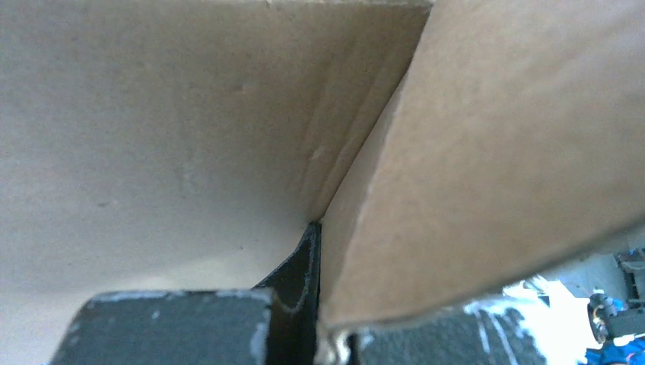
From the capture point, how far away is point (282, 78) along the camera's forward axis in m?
0.076

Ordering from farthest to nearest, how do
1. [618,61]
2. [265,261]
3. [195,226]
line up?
[265,261] > [195,226] > [618,61]

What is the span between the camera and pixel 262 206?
11.0cm

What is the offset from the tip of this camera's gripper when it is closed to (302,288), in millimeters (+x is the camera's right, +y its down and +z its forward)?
(-4, 6, -73)

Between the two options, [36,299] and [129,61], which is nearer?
[129,61]

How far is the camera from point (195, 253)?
12.0 centimetres

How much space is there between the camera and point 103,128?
2.86 inches

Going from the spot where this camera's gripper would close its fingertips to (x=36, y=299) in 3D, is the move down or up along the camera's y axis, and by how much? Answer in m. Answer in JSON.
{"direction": "down", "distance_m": 0.023}

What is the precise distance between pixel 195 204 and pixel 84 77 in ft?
0.149

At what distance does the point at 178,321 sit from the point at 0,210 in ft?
0.280

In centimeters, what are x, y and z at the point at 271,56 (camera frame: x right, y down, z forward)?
(-1.2, -2.8, 7.2)

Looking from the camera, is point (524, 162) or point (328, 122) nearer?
point (524, 162)

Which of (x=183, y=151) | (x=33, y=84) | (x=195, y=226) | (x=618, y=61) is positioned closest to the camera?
(x=618, y=61)

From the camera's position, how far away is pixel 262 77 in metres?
0.075

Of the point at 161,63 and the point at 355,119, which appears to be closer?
the point at 161,63

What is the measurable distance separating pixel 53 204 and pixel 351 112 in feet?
0.267

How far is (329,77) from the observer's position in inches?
3.14

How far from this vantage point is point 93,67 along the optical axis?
0.063 metres

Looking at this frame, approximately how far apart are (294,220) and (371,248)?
0.064m

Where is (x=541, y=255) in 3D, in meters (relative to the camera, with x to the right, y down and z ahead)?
(0.026, 0.009, 0.040)

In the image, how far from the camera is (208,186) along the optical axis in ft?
0.312

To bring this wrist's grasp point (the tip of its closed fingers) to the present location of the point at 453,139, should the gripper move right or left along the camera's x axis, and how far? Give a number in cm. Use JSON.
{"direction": "right", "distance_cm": 2.4}

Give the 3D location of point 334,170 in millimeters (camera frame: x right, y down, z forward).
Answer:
(2, -4, 105)

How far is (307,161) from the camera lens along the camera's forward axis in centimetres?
9.9

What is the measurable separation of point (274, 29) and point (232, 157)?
3.6 cm

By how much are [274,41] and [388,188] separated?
39 mm

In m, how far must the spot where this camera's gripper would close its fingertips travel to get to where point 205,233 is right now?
0.054
